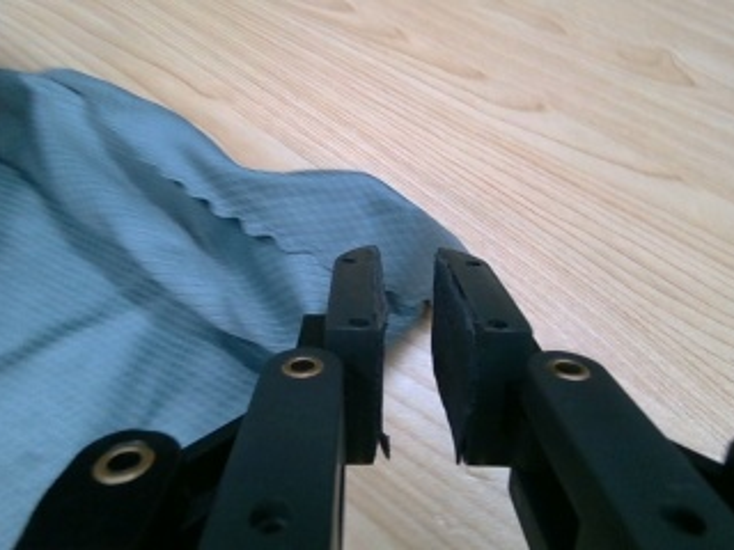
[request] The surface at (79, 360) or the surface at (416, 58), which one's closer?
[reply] the surface at (79, 360)
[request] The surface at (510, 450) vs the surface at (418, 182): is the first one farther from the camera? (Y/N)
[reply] N
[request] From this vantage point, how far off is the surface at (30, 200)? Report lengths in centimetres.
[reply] approx. 19.4 cm
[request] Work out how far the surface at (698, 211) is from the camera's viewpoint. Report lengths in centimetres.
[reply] approx. 19.8 cm
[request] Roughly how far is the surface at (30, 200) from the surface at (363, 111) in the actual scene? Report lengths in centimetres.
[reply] approx. 14.2 cm
